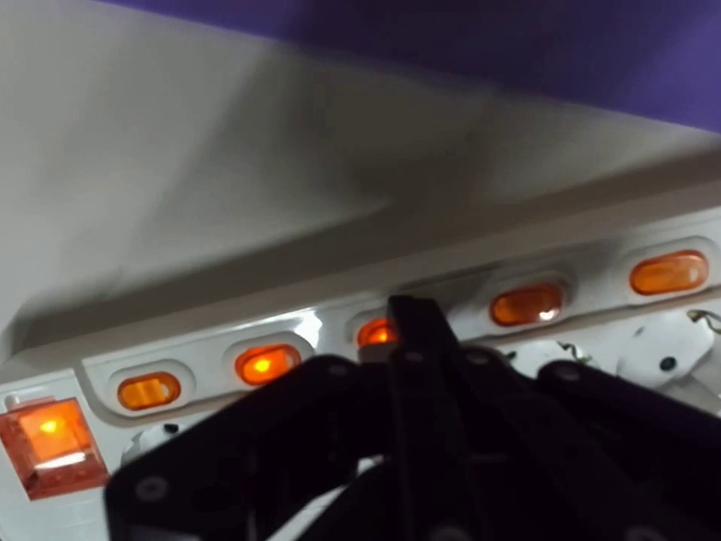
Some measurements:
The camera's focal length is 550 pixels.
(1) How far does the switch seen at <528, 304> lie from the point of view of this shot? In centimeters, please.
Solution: Maybe 17.4 centimeters.
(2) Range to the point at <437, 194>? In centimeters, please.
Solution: Close to 20.2 centimeters.
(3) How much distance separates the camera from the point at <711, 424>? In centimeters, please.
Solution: Roughly 11.0 centimeters from the viewpoint.
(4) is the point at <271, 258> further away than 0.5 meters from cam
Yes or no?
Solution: no
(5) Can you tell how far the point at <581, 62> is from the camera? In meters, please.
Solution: 0.192 meters.
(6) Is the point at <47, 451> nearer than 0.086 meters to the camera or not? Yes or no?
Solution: no
